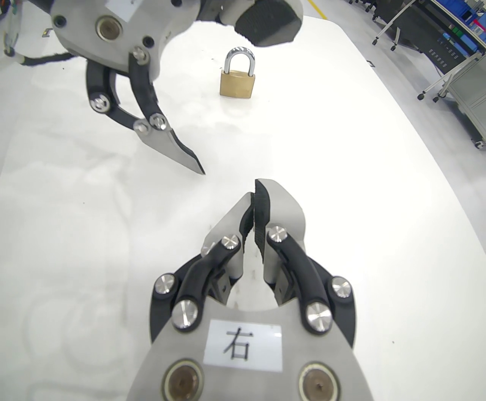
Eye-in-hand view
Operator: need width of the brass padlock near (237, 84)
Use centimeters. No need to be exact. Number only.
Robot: 4
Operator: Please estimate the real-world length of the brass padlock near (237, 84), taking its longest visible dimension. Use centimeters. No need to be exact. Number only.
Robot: 6
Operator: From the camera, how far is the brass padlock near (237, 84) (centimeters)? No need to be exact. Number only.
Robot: 24
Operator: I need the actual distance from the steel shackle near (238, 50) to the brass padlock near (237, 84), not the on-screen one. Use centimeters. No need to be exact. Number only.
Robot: 4
